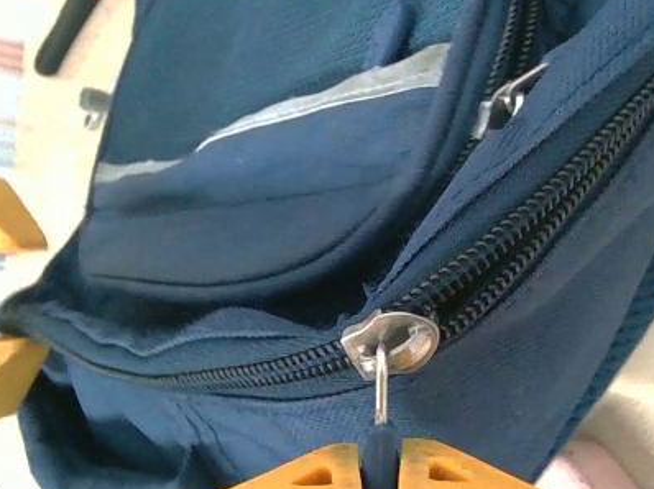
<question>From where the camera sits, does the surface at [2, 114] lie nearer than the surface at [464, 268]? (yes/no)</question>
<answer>no</answer>
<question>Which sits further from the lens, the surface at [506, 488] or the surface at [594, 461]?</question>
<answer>the surface at [594, 461]</answer>
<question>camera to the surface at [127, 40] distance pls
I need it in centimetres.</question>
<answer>51 cm</answer>
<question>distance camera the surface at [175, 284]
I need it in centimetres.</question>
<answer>17 cm</answer>
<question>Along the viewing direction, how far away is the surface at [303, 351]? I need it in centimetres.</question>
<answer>10 cm</answer>
